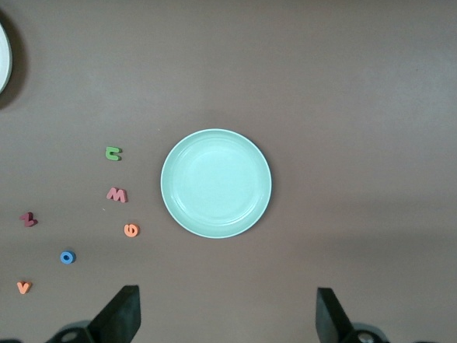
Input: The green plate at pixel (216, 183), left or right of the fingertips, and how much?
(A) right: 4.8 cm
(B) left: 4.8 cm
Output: (B)
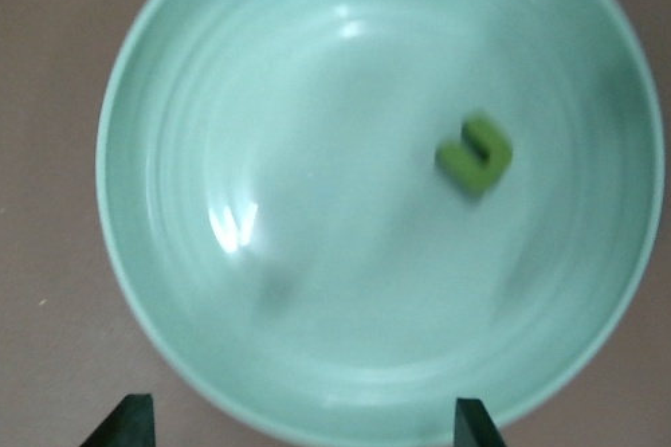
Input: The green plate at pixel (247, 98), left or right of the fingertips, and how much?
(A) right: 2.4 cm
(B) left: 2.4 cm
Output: (B)
